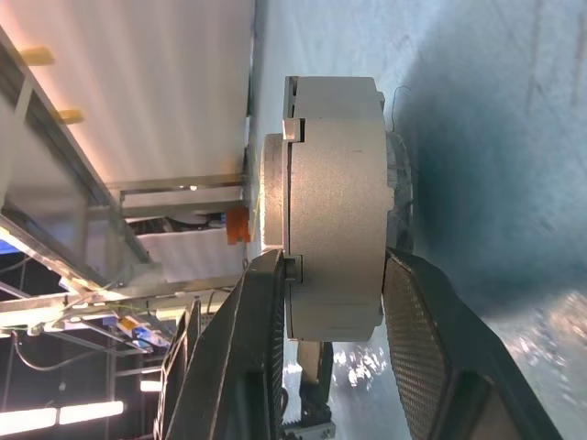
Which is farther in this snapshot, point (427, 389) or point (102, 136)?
point (102, 136)

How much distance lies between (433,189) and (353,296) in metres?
0.054

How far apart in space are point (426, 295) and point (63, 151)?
91.7 cm

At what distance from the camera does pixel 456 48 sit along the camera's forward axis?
0.108m

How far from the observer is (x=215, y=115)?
3.004 feet

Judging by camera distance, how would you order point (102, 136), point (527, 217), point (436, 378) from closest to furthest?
point (436, 378), point (527, 217), point (102, 136)

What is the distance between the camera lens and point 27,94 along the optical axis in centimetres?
61.5

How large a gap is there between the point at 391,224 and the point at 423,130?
0.047 m

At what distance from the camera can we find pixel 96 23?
657 millimetres

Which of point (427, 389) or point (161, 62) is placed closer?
point (427, 389)

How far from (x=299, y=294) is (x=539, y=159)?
2.63 inches

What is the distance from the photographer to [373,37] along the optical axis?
161 mm

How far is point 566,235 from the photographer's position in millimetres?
79

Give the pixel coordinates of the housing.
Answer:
(334, 239)

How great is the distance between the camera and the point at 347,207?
91mm

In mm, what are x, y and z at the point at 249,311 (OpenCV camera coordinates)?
(-8, 17, 71)

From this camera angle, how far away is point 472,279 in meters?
0.109

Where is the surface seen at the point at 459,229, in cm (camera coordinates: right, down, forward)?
(5.3, 0.2, 11.3)
